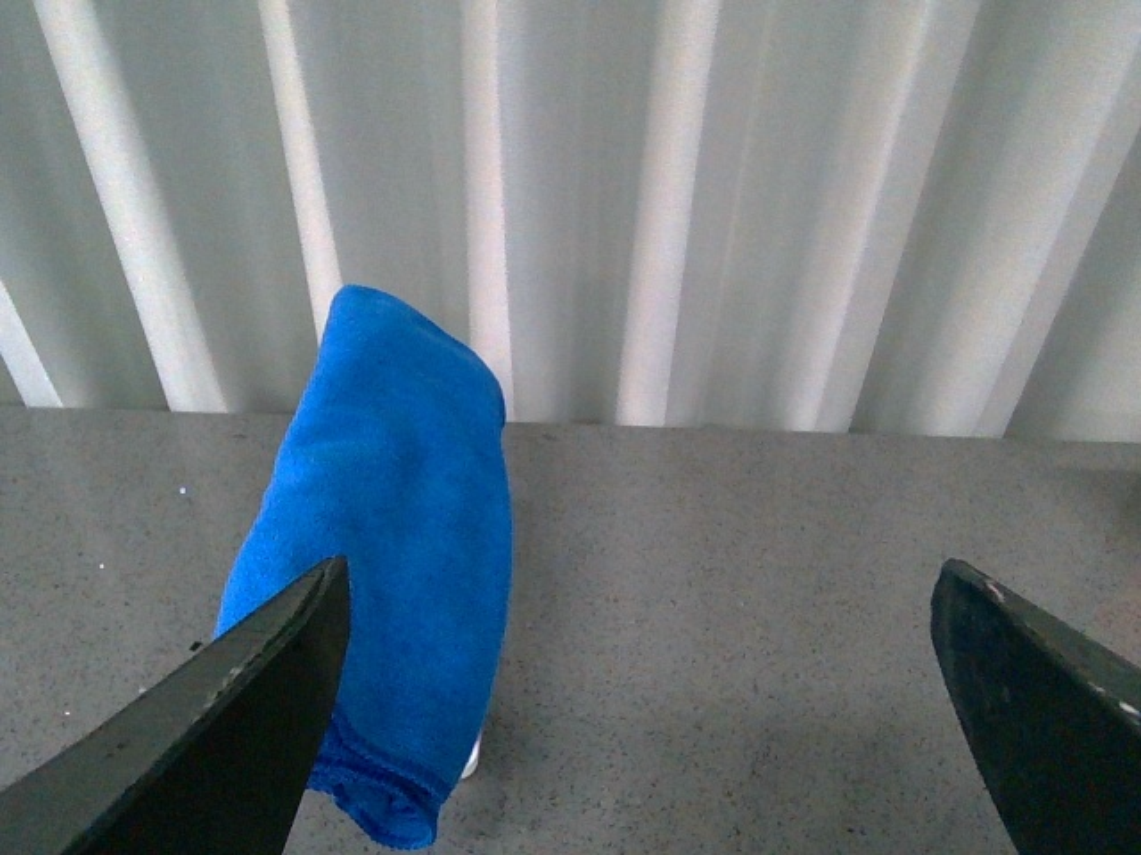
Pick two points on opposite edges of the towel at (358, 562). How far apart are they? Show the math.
Actual size ~ 11.9 cm
Endpoints: (247, 536), (509, 598)
Size in pixels = sqrt((509 - 247)**2 + (598 - 536)**2) = 269 px
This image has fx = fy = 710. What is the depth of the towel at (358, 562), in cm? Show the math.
Distance = focal length * actual size / size in pixels = 710 * 11.9 / 269 = 31.4 cm
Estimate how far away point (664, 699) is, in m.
0.42
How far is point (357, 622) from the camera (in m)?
0.28
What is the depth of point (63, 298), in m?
0.65
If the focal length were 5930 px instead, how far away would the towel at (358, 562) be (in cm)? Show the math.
Distance = focal length * actual size / size in pixels = 5930 * 11.9 / 269 = 262.3 cm
